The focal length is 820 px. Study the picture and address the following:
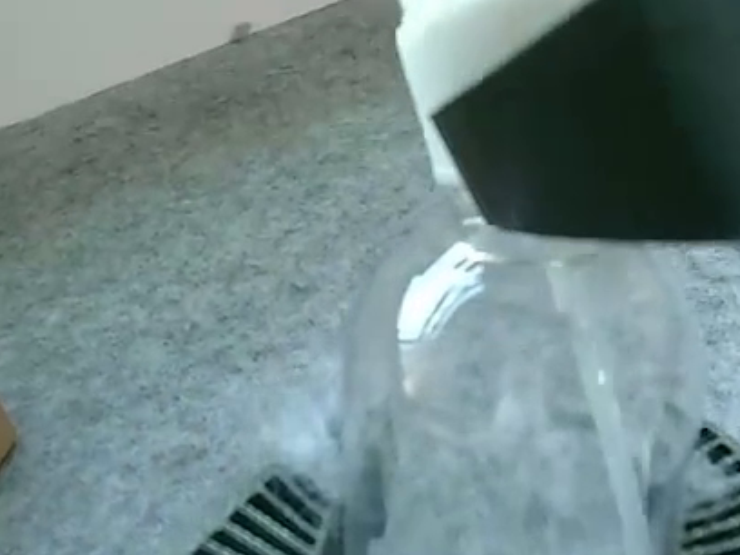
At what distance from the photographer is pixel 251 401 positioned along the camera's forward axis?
256 millimetres

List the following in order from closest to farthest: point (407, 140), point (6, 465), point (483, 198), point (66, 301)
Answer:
point (483, 198)
point (6, 465)
point (66, 301)
point (407, 140)

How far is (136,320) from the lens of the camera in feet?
0.965

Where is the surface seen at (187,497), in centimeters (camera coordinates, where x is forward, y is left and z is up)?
(23.1, 5.1, -6.2)

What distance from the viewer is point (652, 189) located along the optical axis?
0.062 m

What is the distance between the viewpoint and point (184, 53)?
45.5cm

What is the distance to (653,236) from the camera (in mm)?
64

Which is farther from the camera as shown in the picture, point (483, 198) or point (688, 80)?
point (483, 198)

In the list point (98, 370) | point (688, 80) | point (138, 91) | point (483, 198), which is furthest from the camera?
point (138, 91)

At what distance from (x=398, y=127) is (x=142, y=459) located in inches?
7.48

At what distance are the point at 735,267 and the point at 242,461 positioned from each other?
0.171m

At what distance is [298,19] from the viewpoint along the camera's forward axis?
1.549 ft

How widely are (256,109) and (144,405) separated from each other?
18.4 cm

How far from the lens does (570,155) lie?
0.223ft

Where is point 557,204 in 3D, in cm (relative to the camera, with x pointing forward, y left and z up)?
(7.3, -1.7, 0.7)

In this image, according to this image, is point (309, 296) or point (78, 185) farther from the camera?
point (78, 185)

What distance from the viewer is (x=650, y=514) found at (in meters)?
0.096

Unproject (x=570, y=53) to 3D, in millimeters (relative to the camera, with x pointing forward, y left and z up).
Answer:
(61, -15, 17)

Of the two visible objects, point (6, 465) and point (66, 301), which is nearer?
point (6, 465)

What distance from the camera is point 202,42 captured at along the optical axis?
45.7cm

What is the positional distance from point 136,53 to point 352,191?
176 mm

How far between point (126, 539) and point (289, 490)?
0.131 m

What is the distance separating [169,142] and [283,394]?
0.581 feet
